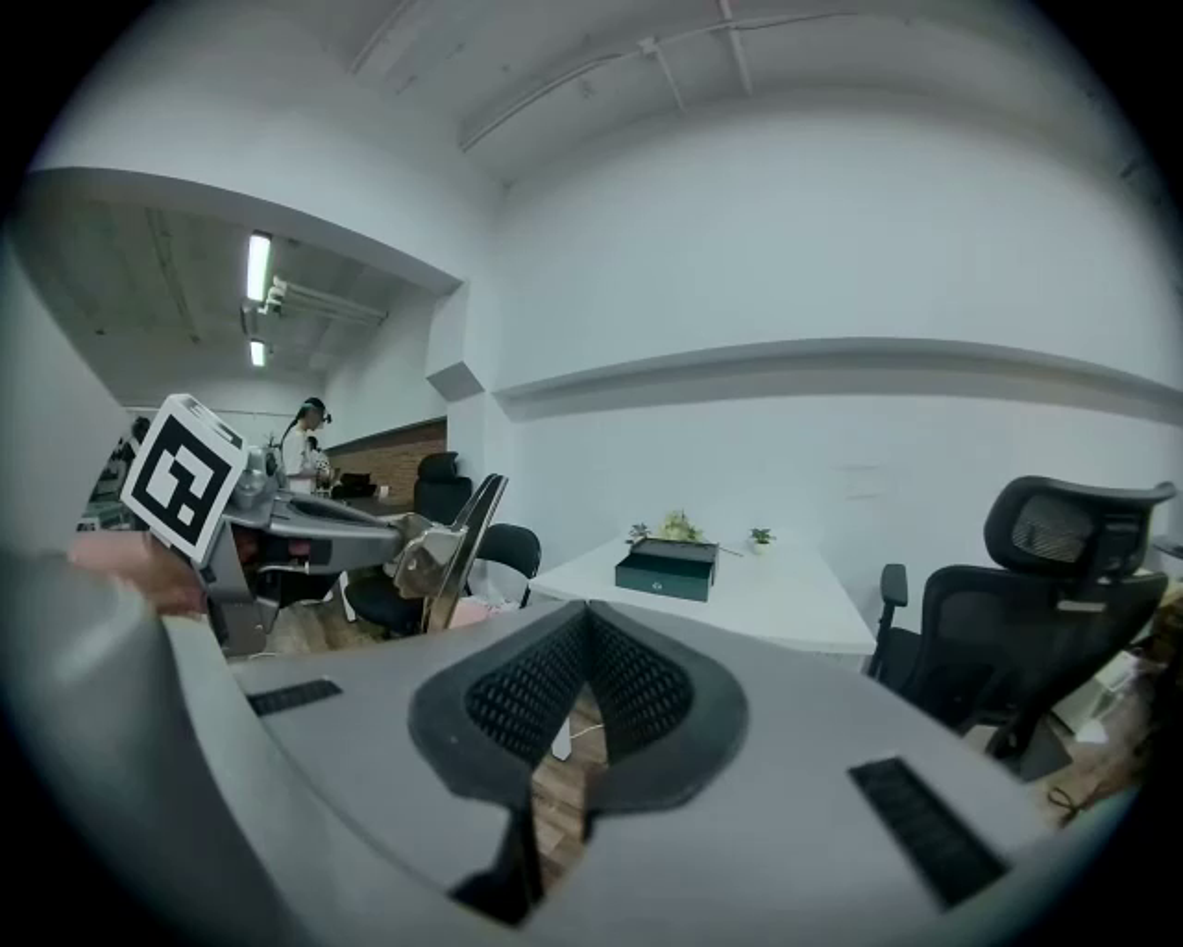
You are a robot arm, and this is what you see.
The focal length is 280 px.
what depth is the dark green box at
709 millimeters

